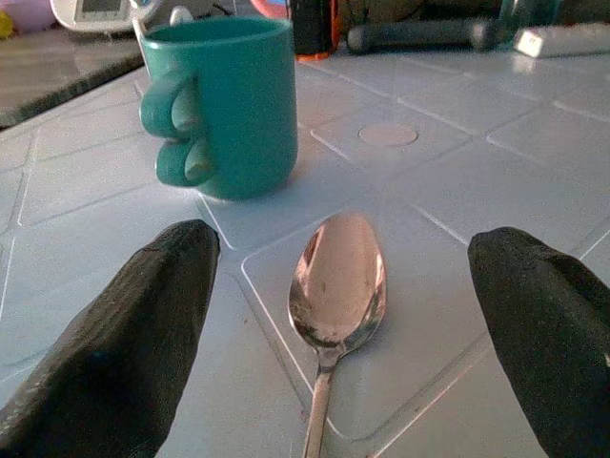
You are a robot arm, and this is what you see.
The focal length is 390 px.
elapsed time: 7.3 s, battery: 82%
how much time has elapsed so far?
7.3 s

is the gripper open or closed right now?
it's open

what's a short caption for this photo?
gripper reaching toward tabletop items

I'd like to know which is nearer the camera: pixel 403,299 or pixel 103,31. Tell me briefly.
Going with pixel 403,299.

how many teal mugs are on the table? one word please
one

